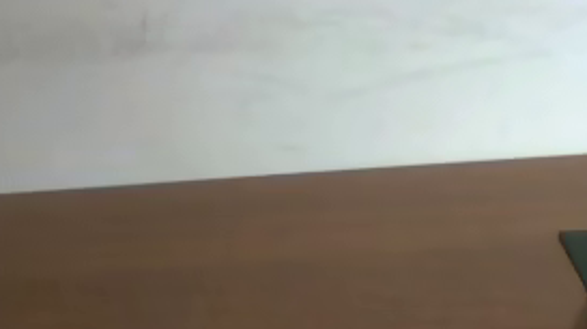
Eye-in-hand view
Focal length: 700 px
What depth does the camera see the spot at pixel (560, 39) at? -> 56.6 centimeters
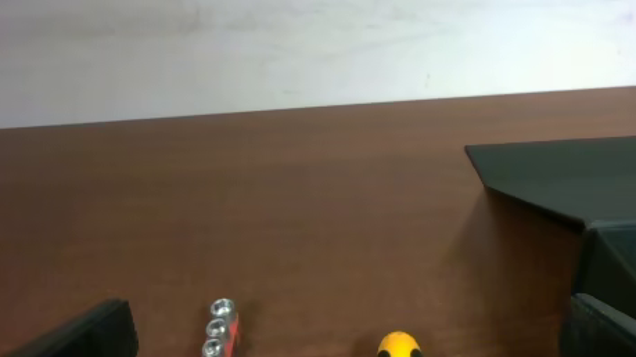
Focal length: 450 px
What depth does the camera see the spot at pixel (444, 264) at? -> 34.2 centimeters
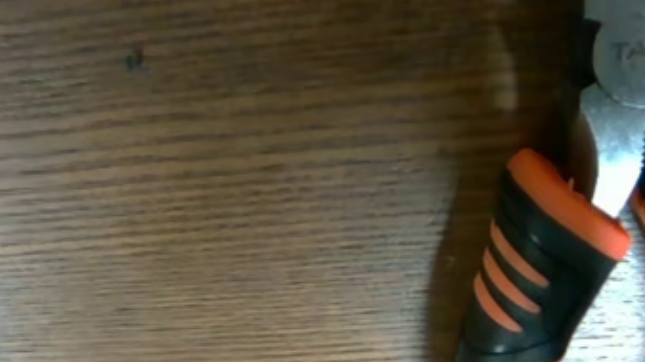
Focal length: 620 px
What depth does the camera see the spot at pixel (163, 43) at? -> 8.9 centimeters
